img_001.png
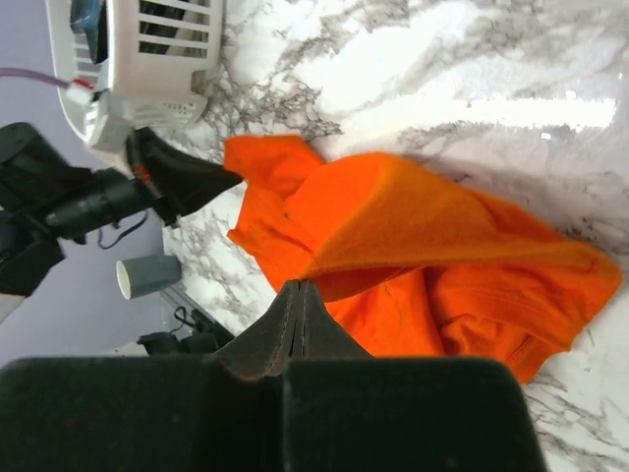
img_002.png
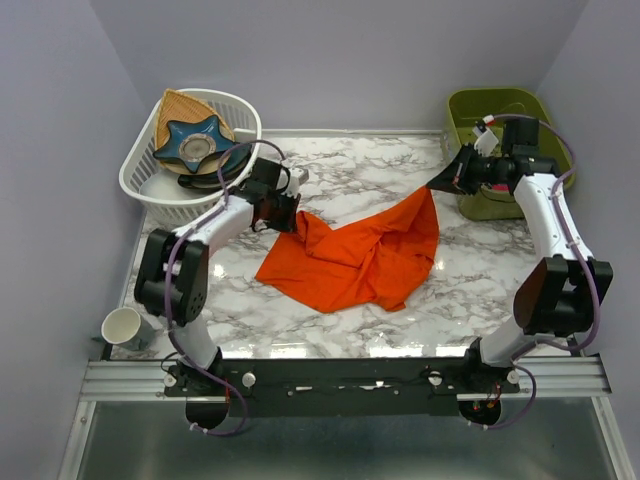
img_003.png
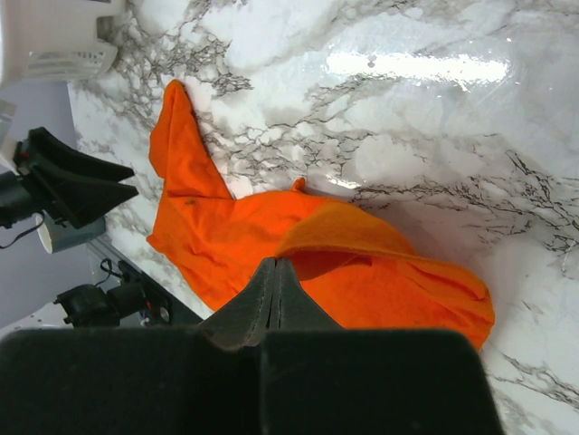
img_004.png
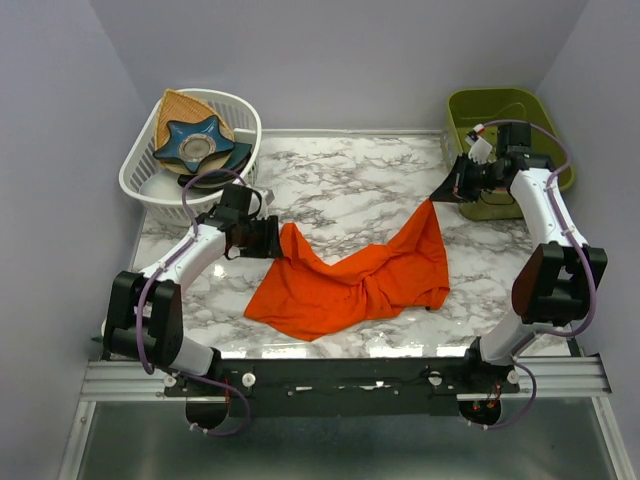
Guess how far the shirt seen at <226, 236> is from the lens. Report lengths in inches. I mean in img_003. In camera coordinates, the shirt seen at <226, 236> has a depth of 16.7 in.
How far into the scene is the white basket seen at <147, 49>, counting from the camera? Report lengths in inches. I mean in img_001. Looking through the camera, the white basket seen at <147, 49> is about 18.9 in away.
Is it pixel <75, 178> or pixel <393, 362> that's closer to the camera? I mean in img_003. In the comparison between pixel <75, 178> and pixel <393, 362>, the closer to the camera is pixel <393, 362>.
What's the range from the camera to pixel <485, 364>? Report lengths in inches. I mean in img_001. The range from the camera to pixel <485, 364> is 1.4 in.
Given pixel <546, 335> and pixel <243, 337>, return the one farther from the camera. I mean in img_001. For pixel <546, 335> versus pixel <243, 337>, the deeper object is pixel <546, 335>.
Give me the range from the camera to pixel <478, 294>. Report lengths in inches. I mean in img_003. In camera coordinates, pixel <478, 294> has a depth of 10.1 in.
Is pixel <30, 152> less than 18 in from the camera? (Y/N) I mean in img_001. Y
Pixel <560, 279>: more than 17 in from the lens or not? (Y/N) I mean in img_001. N
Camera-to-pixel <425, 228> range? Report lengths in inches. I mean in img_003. The range from the camera to pixel <425, 228> is 11.6 in.
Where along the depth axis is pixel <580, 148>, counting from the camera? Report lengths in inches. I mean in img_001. Along the camera's viewing axis, pixel <580, 148> is 10.2 in out.
